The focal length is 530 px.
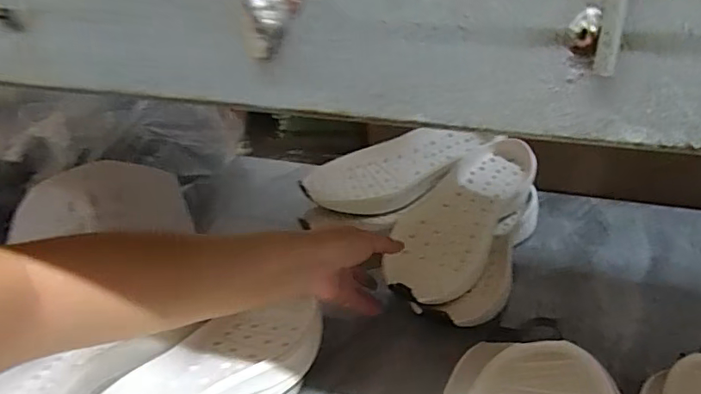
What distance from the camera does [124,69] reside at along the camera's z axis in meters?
0.13

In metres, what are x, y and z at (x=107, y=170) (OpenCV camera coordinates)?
(-0.305, -0.032, 0.681)

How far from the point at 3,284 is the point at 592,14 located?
13.42 inches

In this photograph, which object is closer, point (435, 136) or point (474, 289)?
point (474, 289)

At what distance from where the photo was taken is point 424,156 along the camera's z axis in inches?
29.91

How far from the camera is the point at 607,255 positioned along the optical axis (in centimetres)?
64.1

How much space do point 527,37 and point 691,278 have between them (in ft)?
2.06

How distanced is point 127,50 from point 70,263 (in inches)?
10.77

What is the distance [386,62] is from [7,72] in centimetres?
10.4

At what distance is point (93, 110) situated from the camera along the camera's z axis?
31.79 inches

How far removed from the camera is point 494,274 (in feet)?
1.93

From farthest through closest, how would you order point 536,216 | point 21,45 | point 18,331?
point 536,216 > point 18,331 > point 21,45

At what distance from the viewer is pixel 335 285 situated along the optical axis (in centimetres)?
47.3

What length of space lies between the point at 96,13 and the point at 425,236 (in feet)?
1.68

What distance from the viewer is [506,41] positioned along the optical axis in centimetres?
9.4

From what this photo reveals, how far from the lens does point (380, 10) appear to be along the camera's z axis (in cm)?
9.9

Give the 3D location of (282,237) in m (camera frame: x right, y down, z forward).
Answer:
(-0.057, 0.034, 0.442)

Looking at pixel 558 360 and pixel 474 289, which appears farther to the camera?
pixel 474 289

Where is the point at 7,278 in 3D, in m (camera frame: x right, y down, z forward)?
(-0.199, 0.048, 0.317)

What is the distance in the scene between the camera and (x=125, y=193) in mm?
675

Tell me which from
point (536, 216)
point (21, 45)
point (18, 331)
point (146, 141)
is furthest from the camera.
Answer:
point (146, 141)

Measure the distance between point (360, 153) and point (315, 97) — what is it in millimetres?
664

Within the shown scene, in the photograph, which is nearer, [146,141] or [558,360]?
[558,360]
